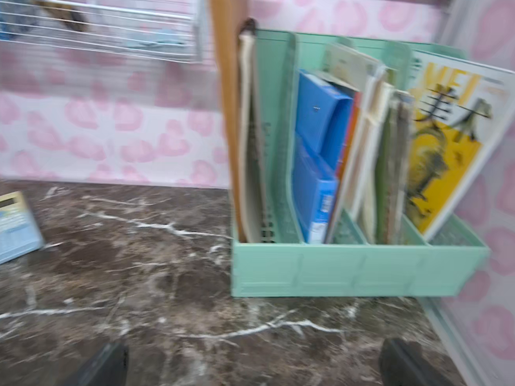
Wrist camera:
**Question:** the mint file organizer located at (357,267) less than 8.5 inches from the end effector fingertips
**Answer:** No.

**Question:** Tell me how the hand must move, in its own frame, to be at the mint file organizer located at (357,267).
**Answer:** Right 5.3 inches / down 5.1 inches / forward 8.2 inches.

